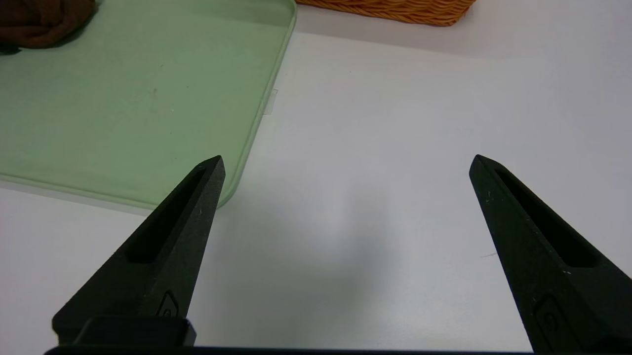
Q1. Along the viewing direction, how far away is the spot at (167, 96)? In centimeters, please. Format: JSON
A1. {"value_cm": 29.5}

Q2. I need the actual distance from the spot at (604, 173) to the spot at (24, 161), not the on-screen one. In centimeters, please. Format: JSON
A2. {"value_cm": 47.9}

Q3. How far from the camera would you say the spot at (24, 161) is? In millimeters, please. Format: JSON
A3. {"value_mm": 261}

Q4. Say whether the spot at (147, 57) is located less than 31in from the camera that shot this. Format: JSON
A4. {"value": true}

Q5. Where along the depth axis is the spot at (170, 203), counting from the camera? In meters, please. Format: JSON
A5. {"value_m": 0.087}

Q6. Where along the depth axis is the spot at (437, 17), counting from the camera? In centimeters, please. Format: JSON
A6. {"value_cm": 33.5}

